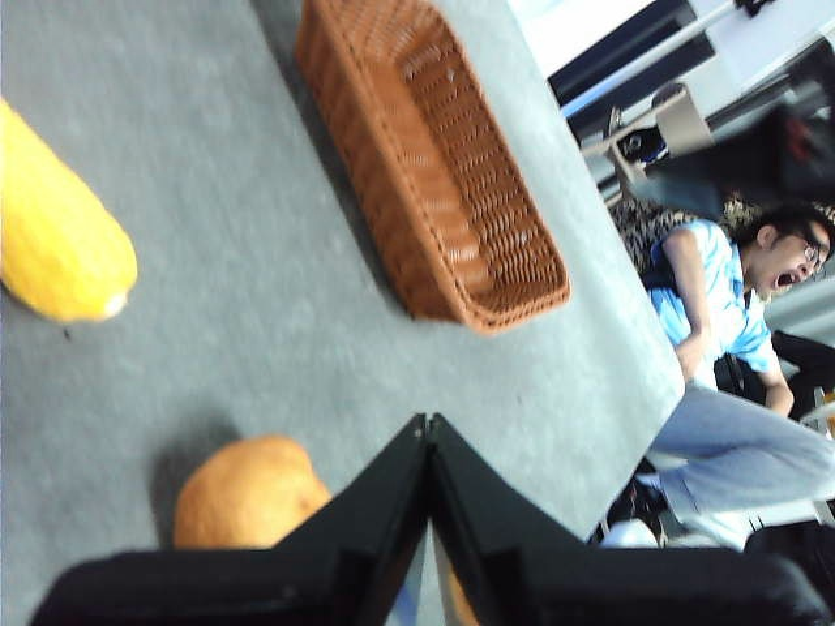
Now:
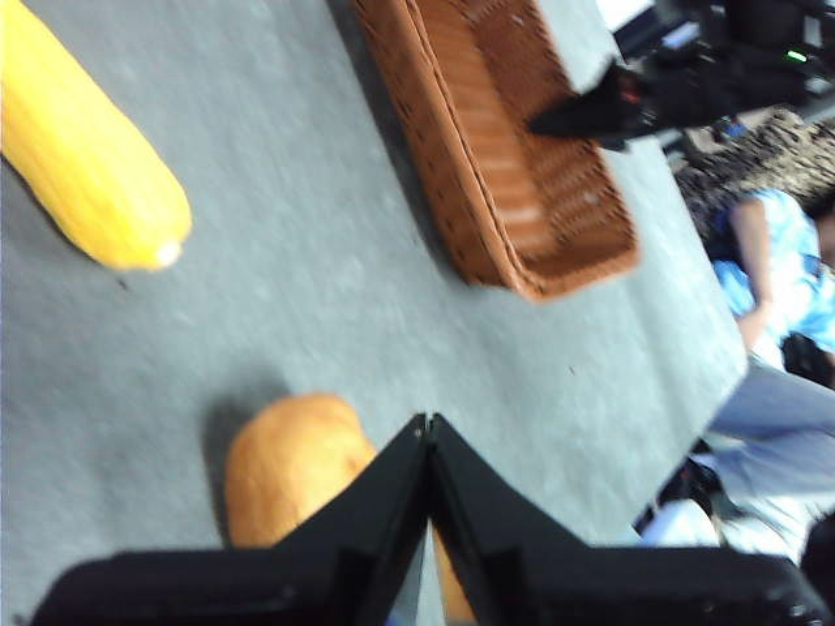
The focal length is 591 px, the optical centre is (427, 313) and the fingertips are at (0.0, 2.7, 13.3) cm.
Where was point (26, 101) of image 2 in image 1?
out of view
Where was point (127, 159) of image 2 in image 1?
[75, 217]
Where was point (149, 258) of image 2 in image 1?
[97, 310]
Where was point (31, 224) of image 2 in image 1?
out of view
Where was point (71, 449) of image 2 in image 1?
[12, 503]
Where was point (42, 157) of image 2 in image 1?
out of view
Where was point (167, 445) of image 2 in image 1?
[113, 495]
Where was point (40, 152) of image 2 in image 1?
out of view
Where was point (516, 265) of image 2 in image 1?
[465, 300]
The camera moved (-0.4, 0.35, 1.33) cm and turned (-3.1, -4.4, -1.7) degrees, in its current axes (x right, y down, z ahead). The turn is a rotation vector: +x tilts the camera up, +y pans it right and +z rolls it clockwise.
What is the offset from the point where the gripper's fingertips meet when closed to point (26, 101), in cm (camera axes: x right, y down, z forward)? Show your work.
Match in image 1: out of view, so can't triangulate
Depth by eye ≈ 20.9 cm
Right of the camera = (x − centre x) × depth ÷ focal length = (26 − 427) × 20.9 ÷ 591 = -14.2 cm
Down from the camera = (y − centre y) × depth ÷ focal length = (101 − 313) × 20.9 ÷ 591 = -7.5 cm
From the fingertips = (right, down, depth) − fingertips = (-14.2, -7.5, 20.9) − (0.0, 2.7, 13.3) = (-14.2, -10.2, 7.6) cm
Between the fingers? no
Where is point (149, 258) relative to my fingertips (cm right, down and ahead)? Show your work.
Match in image 1: (97, 310)
Lens distortion: small
Corrected for the turn = (97, 310) rotated by (3.1, 4.4, 1.7) degrees = (154, 270)
Shift in y = 270 − 258 = 12 px
Pixels from centre = 270 − 313 = -43 px
Depth = (focal length × move down − pixels from centre × move ahead) ÷ shift = (591 × 0.35 − (-43) × 1.33) ÷ 12 = (206.85 − (-57.19)) ÷ 12 = 264.04 ÷ 12 = 22.0 cm
Right of the camera = (x − centre x) × depth ÷ focal length = (149 − 427) × 22.0 ÷ 591 = -10.3 cm
Down from the camera = (y − centre y) × depth ÷ focal length = (258 − 313) × 22.0 ÷ 591 = -2.0 cm
From the fingertips = (right, down, depth) − fingertips = (-10.3, -2.0, 22.0) − (0.0, 2.7, 13.3) = (-10.3, -4.7, 8.7) cm
Between the fingers? no
